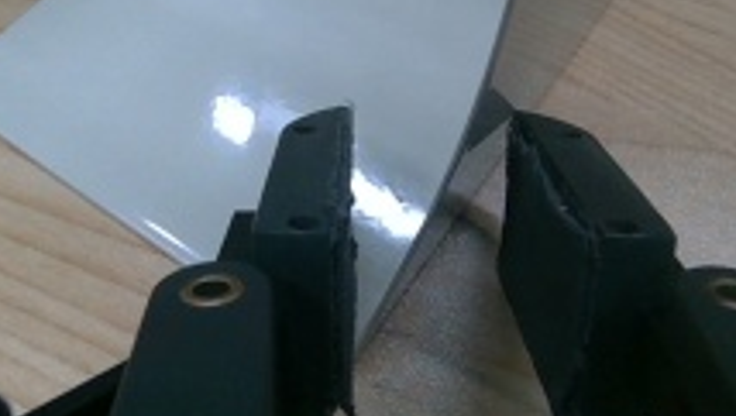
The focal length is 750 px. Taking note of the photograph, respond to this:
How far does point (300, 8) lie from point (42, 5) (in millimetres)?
48

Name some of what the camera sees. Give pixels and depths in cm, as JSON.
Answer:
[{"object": "flat base plate", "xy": [314, 12], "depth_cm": 13.2}]

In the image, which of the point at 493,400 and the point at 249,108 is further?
the point at 249,108

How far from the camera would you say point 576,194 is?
0.246 ft

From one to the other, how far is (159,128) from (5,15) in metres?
0.042

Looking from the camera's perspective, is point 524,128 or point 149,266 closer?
point 524,128

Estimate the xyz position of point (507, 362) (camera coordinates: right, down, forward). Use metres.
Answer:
(0.019, 0.021, 0.105)

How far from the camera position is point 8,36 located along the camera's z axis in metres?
0.132

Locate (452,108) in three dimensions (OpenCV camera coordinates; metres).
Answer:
(0.014, -0.017, 0.123)

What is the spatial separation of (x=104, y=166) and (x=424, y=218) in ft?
0.170

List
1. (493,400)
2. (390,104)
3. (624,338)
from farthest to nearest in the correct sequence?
(390,104)
(493,400)
(624,338)

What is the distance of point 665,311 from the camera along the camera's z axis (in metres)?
0.069

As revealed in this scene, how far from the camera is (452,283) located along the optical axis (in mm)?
111

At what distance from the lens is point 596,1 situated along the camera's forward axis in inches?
4.89

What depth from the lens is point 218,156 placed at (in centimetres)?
12.0

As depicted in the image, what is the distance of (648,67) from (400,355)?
66 millimetres

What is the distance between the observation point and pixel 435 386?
4.09 inches

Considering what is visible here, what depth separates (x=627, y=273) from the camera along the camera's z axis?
69 mm
